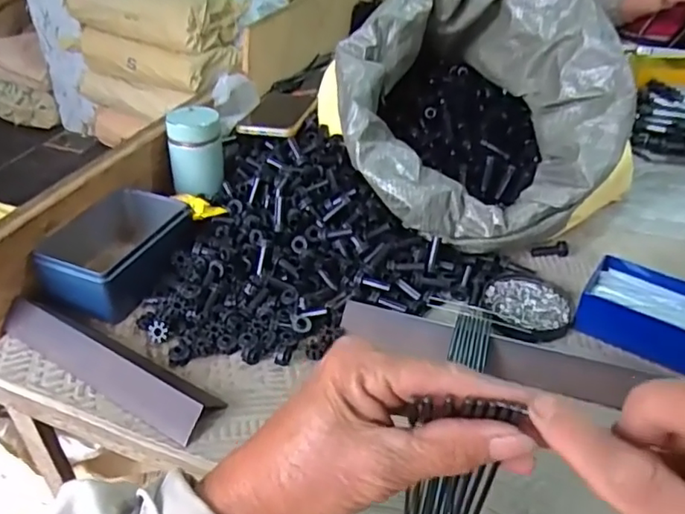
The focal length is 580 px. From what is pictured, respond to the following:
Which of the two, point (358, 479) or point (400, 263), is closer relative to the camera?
point (358, 479)

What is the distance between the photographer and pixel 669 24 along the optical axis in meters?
1.557

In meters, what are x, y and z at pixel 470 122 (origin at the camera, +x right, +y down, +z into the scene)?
(0.168, -0.178, 0.773)

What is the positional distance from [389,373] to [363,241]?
394 mm

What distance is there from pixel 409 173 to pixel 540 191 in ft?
0.450

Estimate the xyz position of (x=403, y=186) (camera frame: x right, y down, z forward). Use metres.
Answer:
(0.064, -0.074, 0.613)

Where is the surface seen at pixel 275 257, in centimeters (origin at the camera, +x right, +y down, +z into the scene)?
(-7.2, 0.0, 60.8)

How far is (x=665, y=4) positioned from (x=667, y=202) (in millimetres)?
868

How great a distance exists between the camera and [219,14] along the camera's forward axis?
2.625 m

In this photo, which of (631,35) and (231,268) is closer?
(231,268)

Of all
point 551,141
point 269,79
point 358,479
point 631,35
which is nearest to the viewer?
point 358,479

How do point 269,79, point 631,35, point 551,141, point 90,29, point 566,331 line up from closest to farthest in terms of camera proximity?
point 566,331 → point 551,141 → point 269,79 → point 631,35 → point 90,29

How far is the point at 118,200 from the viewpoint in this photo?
2.144 ft

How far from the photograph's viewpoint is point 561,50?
658 millimetres

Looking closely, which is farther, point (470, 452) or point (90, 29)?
point (90, 29)

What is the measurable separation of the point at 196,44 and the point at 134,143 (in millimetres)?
2068

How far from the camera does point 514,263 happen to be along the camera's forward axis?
66.1 cm

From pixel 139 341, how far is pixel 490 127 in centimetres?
51.6

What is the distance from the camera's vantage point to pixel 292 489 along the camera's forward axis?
0.728 feet

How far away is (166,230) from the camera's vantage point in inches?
23.80

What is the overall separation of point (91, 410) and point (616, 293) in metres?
0.499

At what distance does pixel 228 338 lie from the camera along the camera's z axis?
21.12 inches

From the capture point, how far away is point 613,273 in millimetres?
599
